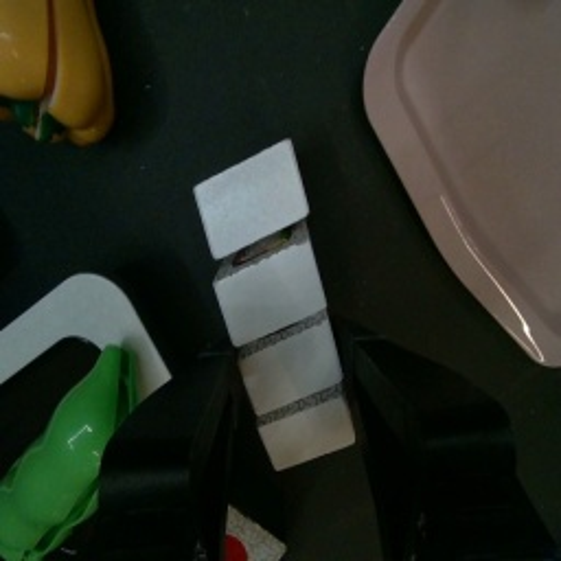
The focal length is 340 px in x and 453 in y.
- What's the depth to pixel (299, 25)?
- about 14.2 centimeters
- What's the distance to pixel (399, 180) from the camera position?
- about 15.8 centimeters
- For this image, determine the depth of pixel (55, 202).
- about 15.8 centimeters
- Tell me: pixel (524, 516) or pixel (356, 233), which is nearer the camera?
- pixel (524, 516)
